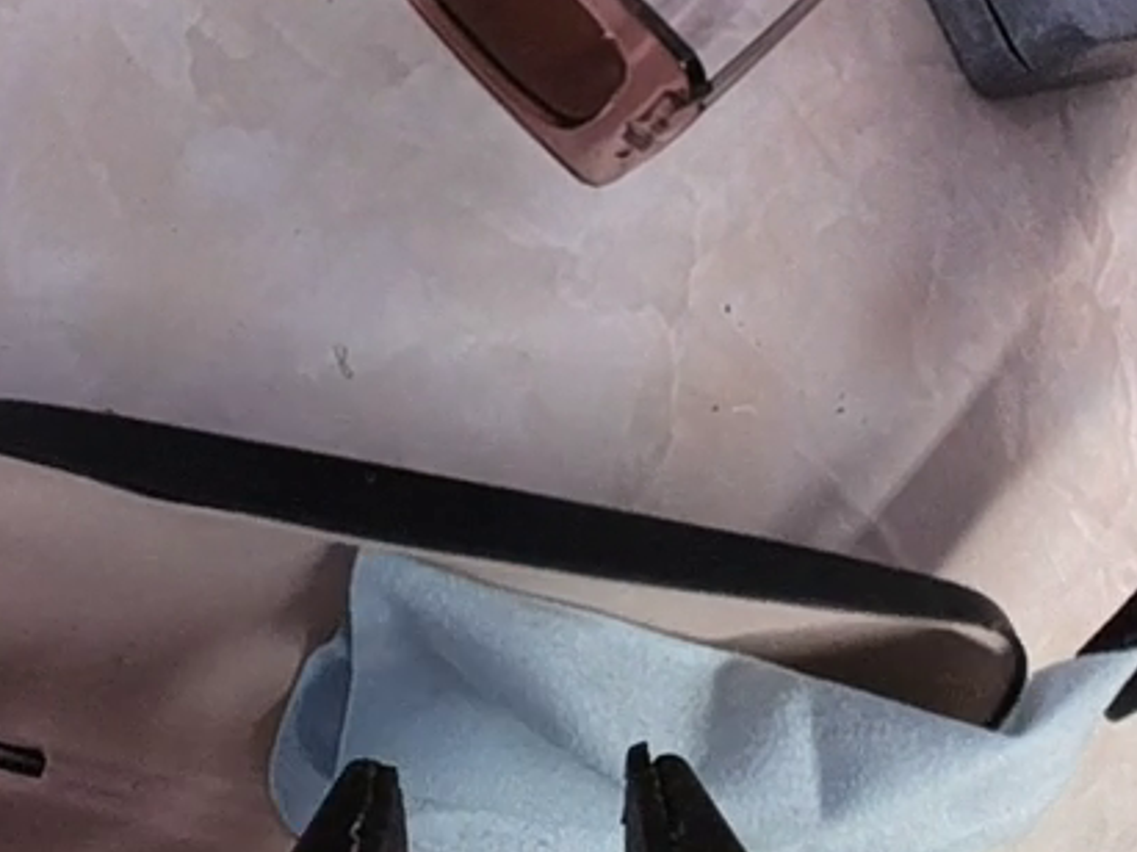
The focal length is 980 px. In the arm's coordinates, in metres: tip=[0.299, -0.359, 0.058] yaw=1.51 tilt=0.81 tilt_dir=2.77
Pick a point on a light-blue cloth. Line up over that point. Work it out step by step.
Light-blue cloth: at (504, 701)
Going straight down, the gripper lands at: (461, 768)
Gap right in the picture ~ 0.002 m
Gap up in the picture ~ 0.010 m
Picture right, in the arm's axes = (cos(yaw), sin(yaw)) = (cos(1.51), sin(1.51)) = (0.061, 0.998)
Picture up, in the arm's axes = (-sin(yaw), cos(yaw)) = (-0.998, 0.061)
Move = gap right * picture right + gap up * picture up = 0.002 * (0.061, 0.998) + 0.010 * (-0.998, 0.061) = (-0.010, 0.003) m
New position = tip + move = (0.299, -0.359) + (-0.010, 0.003) = (0.289, -0.356) m
Length of the move = sqrt((-0.010)**2 + 0.003**2) = 0.010 m
Lined up to begin with (within 0.02 m)? 0.010 < 0.02, so yes
